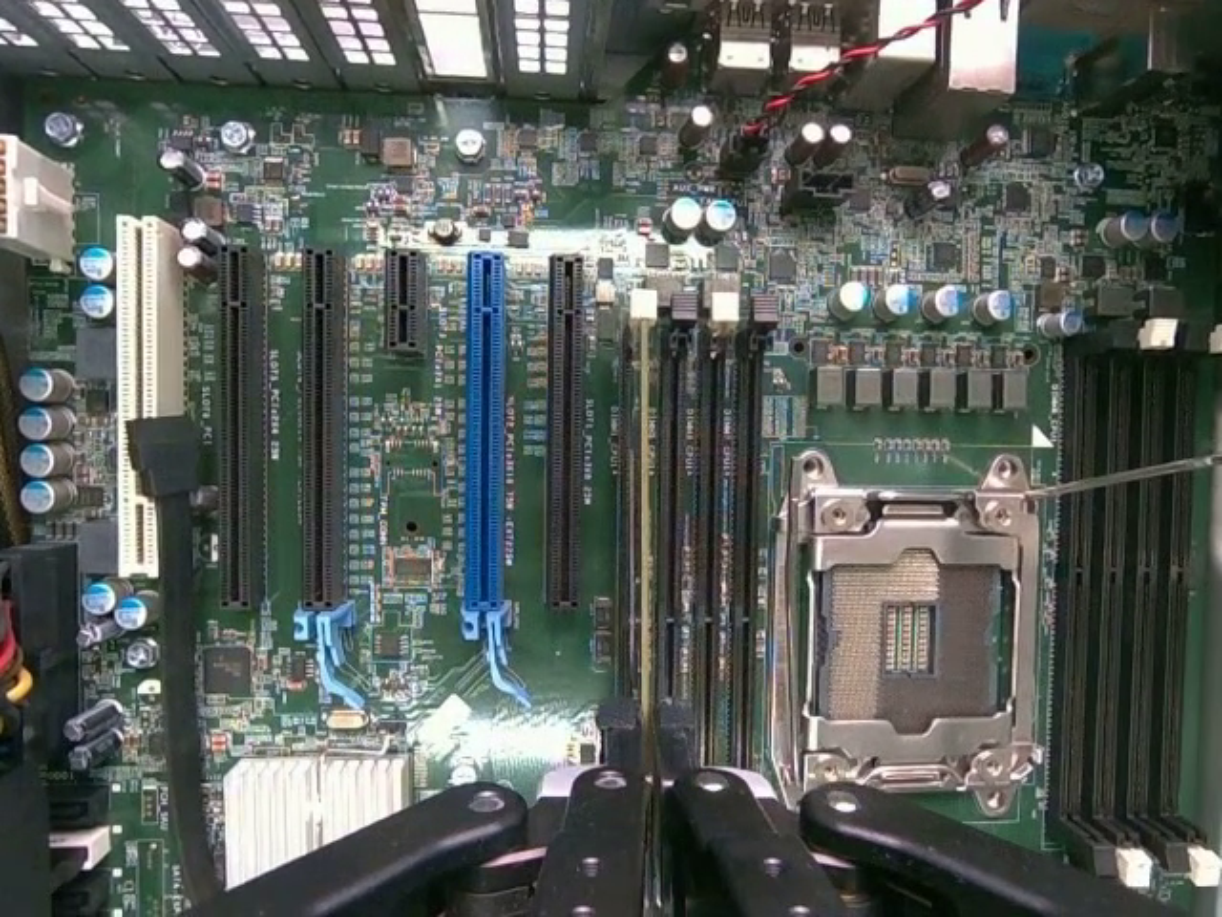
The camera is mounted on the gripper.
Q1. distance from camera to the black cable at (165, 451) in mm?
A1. 173 millimeters.

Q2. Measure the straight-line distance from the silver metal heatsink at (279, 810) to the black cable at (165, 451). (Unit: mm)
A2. 94 millimeters.

